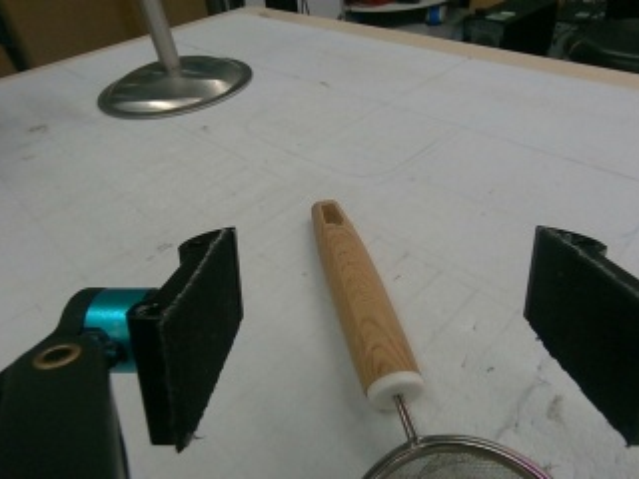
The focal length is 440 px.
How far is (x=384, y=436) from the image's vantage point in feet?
0.488

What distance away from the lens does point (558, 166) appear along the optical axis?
0.260 m

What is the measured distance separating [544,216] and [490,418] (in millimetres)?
123

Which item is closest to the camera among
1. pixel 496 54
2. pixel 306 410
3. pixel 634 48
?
pixel 306 410

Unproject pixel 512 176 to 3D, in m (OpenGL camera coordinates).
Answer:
(0.116, 0.038, -0.257)

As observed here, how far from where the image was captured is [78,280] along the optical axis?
0.755 ft

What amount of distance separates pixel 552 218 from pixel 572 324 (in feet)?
0.524

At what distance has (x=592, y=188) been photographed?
240 mm

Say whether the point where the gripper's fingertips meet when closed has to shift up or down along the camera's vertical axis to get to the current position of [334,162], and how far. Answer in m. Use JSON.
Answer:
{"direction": "up", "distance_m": 0.058}

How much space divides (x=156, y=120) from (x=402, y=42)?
271 mm

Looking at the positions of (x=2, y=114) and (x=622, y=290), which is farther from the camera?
(x=2, y=114)

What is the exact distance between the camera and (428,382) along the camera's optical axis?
16.2 cm

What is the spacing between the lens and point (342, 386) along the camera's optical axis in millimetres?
165

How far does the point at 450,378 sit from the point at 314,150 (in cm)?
19.1

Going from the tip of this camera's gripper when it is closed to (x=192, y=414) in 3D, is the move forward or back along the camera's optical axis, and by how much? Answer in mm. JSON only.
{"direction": "back", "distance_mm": 38}

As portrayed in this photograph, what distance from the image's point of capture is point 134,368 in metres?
0.071

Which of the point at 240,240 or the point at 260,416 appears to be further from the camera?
the point at 240,240

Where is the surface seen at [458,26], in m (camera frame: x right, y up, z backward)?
(0.846, 1.297, -2.594)

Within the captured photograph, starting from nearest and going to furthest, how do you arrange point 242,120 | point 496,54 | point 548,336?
1. point 548,336
2. point 242,120
3. point 496,54

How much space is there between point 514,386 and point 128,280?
0.609 feet

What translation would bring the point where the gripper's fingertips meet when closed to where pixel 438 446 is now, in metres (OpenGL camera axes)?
(0.022, -0.056, -0.018)

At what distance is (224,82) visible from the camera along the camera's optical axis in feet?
1.342

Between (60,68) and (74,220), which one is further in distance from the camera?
(60,68)

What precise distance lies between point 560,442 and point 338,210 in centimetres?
14.0

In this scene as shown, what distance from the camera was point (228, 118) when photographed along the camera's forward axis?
36.3cm

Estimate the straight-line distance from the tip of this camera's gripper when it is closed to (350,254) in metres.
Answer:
0.083

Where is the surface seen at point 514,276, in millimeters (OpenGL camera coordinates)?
(90, -17, -197)
